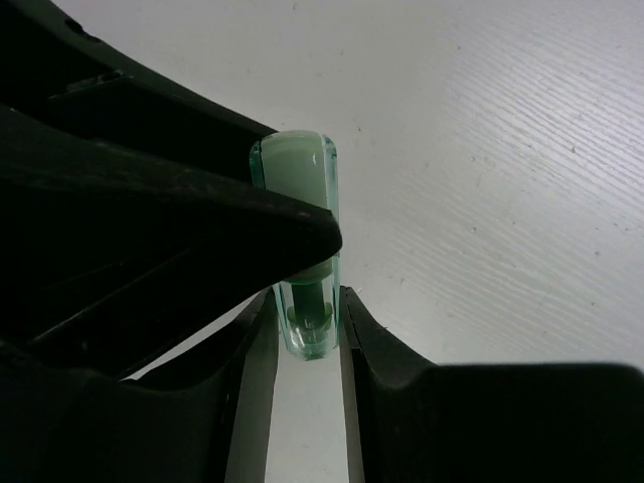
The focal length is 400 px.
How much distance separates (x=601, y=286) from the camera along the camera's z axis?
215 mm

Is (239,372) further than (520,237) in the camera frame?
No

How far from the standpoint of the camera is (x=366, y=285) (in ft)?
0.804

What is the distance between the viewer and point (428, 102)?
22.0 cm

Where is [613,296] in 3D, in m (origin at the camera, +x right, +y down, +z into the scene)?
(0.158, 0.028, 0.214)

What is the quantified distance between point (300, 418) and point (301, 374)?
33mm

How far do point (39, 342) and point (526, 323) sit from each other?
22.9 centimetres

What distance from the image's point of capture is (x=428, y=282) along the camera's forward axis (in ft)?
0.775

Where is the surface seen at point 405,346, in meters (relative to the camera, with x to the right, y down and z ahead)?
(0.018, 0.023, 0.089)

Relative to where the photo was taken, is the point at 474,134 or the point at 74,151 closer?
the point at 74,151

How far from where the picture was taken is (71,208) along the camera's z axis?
3.09 inches

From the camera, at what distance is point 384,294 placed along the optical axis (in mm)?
243

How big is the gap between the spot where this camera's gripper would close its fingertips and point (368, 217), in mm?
101

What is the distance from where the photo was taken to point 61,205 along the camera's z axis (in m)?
0.077

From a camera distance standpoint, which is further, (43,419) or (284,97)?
(284,97)

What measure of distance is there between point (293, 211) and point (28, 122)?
0.193ft

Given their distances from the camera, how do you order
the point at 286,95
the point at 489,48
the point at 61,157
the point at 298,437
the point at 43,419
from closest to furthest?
the point at 43,419 → the point at 61,157 → the point at 489,48 → the point at 286,95 → the point at 298,437

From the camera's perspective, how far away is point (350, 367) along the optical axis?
8.3 cm

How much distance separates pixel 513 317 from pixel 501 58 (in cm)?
14.2

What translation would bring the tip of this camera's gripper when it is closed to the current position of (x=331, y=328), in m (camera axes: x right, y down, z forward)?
(0.008, 0.013, 0.005)

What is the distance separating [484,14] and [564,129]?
0.240 feet

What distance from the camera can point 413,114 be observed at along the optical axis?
222 mm

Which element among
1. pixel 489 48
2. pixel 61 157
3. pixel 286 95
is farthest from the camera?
pixel 286 95

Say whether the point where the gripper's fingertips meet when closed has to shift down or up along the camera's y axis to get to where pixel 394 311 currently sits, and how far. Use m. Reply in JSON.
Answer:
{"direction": "down", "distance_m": 0.022}

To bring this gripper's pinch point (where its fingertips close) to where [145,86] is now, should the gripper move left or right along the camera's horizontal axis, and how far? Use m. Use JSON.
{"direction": "left", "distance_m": 0.044}

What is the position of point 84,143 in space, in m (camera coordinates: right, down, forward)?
(-0.051, -0.021, 0.083)

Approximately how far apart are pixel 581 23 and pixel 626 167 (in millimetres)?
76
